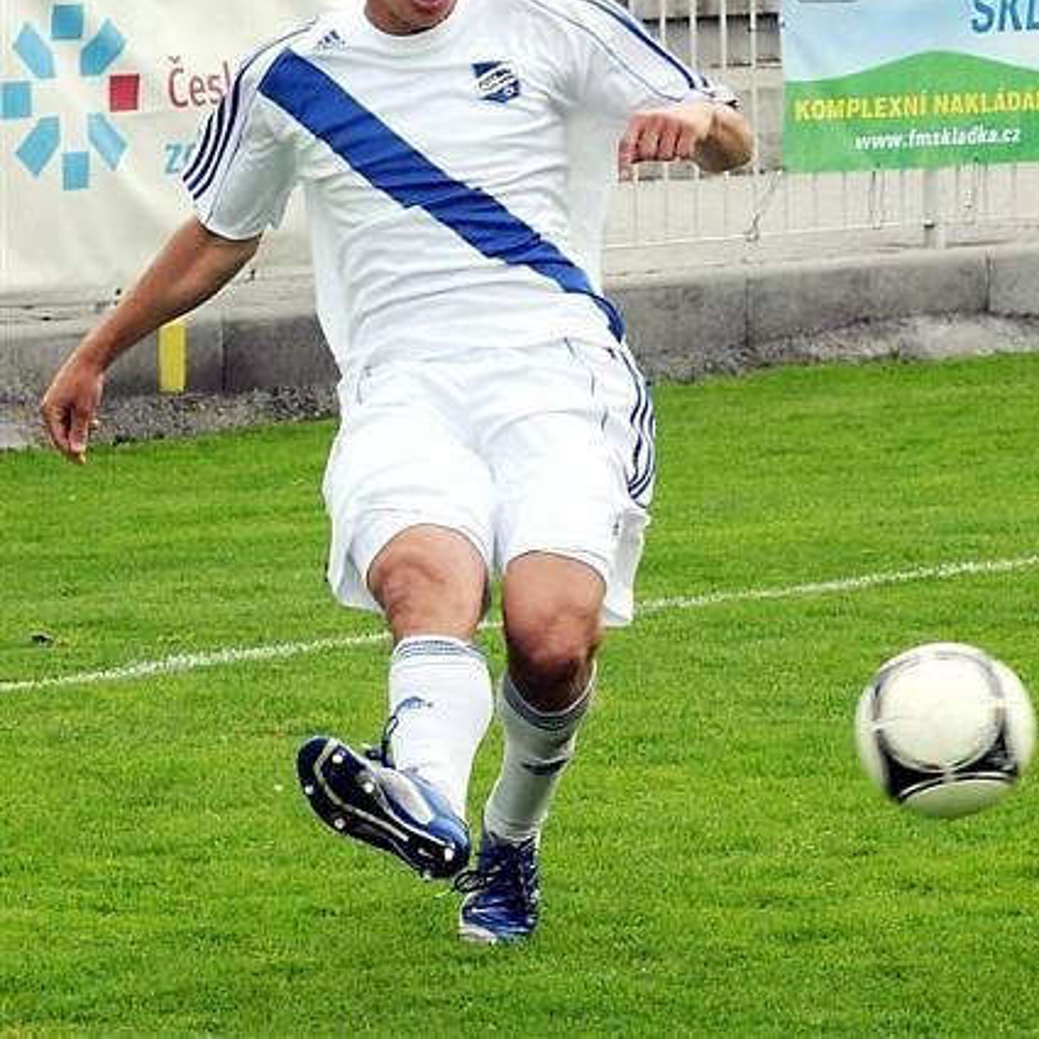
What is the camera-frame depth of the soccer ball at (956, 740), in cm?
1157.0
